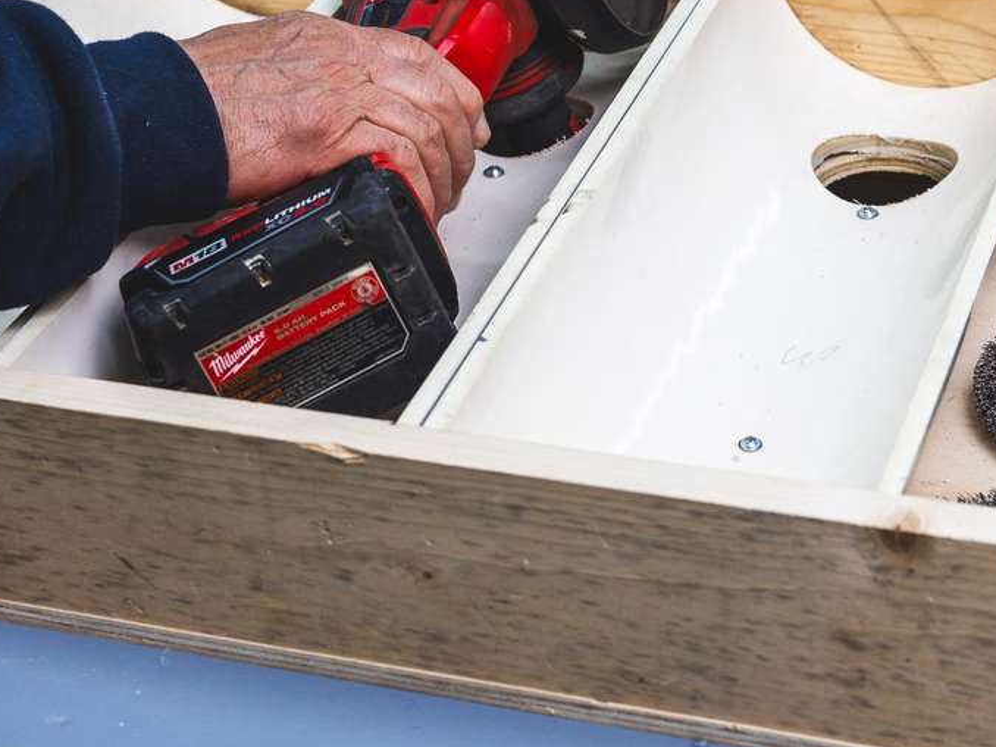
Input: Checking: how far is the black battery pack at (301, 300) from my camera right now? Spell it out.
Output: one hundred twenty-two centimetres
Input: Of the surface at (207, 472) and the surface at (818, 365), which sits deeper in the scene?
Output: the surface at (818, 365)
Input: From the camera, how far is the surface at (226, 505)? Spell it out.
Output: one hundred thirteen centimetres
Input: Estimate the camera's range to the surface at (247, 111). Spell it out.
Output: one hundred twenty-seven centimetres
